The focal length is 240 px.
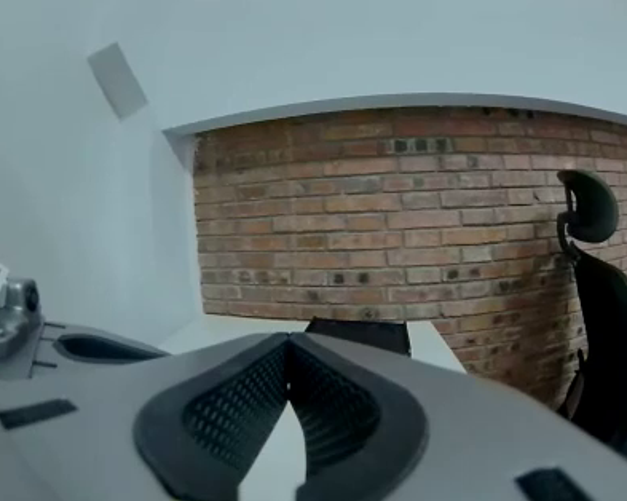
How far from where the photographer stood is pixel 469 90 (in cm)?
50.5

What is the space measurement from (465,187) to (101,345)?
0.877m

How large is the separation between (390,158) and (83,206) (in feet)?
3.052

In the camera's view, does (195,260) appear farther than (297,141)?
Yes

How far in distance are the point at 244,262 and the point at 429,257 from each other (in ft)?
1.984

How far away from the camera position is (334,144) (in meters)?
0.713

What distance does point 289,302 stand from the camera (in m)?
0.803

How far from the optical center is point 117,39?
386 mm

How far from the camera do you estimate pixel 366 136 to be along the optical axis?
27.43 inches

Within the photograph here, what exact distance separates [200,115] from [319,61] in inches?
15.14

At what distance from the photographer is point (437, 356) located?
0.549 meters

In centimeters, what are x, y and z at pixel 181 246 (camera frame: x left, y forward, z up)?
(45.0, 75.1, 0.6)

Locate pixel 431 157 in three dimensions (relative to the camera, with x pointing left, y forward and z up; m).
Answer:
(-0.374, 0.681, 0.283)

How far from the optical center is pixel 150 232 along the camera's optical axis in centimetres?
61.8

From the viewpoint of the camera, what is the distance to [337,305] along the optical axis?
78.3cm

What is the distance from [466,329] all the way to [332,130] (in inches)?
31.26

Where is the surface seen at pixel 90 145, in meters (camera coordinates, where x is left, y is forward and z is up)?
(0.661, 0.499, 0.293)

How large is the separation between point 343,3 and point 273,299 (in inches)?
38.12

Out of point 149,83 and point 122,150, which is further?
point 122,150

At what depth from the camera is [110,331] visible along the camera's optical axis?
1.943 feet
